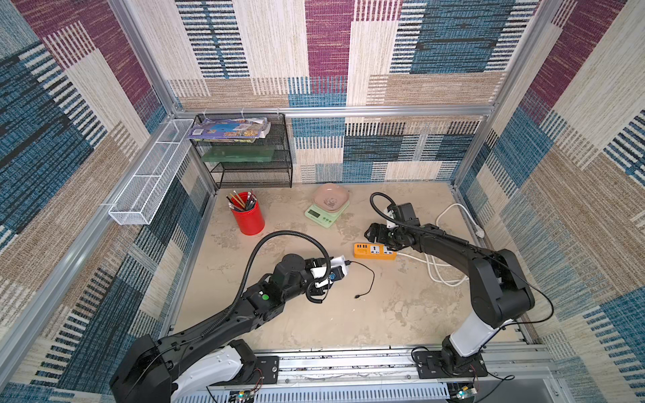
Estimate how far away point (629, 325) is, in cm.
56.5
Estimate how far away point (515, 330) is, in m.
0.830
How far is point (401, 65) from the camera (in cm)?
85.0
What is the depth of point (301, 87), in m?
0.901
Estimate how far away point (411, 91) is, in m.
0.923
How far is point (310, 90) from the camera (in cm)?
90.8
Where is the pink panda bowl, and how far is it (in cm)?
(330, 197), 112.4 cm
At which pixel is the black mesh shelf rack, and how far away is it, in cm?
(253, 149), 107.3 cm
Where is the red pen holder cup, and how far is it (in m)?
(245, 208), 1.002 m
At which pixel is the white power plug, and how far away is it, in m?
(479, 232), 1.075 m
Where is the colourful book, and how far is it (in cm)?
(236, 130), 83.1 cm
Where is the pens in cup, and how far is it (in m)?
(240, 201), 0.997 m
